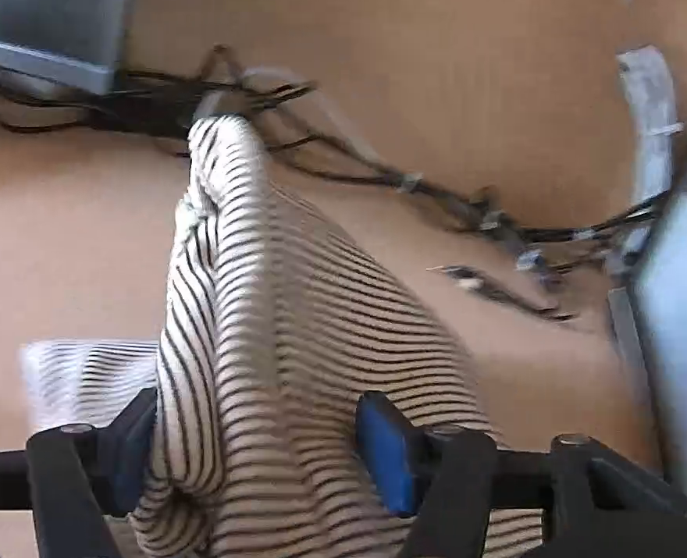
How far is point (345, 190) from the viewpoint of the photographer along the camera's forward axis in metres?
0.49

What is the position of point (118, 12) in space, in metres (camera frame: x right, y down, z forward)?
(-0.127, -0.157, 0.296)

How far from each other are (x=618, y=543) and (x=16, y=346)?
0.29m

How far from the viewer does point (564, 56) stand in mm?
419

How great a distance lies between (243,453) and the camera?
110 mm

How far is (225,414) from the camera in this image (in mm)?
114

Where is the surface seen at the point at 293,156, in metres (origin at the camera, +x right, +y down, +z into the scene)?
(-0.042, -0.105, 0.491)

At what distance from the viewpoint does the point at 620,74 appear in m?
0.42

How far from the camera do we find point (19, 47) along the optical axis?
317 mm

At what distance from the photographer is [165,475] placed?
10.5 centimetres

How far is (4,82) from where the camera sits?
0.42 m

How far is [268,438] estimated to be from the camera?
0.11m

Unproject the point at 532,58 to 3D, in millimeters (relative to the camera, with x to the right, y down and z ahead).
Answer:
(154, -172, 423)
